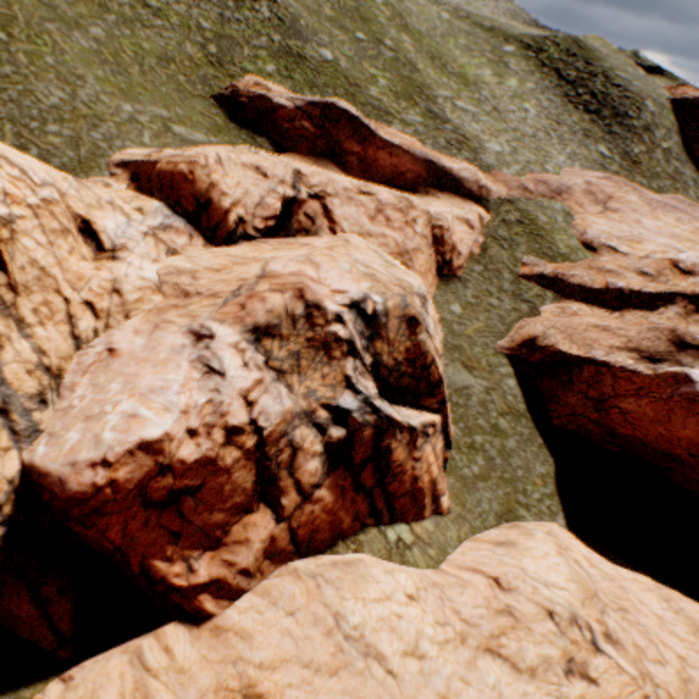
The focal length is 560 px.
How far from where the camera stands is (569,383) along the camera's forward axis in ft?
94.3

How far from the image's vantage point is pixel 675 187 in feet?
182

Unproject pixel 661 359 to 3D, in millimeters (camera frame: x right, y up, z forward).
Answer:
(13771, -517, 27763)

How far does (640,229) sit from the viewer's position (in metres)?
42.9

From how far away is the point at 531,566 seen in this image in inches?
777

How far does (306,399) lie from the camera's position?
55.8 feet

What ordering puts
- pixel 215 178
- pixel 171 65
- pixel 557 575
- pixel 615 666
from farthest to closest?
pixel 171 65, pixel 215 178, pixel 557 575, pixel 615 666

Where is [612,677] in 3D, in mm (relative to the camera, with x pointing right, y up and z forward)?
(7552, -9665, 17444)

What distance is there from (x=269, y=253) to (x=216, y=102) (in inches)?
625

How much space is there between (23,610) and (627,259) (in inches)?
1508

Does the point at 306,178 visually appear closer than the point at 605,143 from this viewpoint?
Yes

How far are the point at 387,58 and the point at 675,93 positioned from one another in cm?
3807

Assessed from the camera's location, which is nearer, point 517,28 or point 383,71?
point 383,71

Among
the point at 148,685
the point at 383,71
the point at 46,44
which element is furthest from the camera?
the point at 383,71

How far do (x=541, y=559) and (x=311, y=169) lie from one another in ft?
66.9

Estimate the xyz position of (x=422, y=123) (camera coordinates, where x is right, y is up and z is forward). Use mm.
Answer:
(4814, 15961, 41849)

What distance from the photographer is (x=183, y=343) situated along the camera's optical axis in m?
17.1

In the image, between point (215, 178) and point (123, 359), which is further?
point (215, 178)

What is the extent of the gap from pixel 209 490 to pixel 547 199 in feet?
116

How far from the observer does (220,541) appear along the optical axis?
15140 millimetres

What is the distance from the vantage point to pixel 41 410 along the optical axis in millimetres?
15148

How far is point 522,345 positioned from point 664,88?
53998mm

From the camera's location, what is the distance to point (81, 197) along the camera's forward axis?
20.0 metres
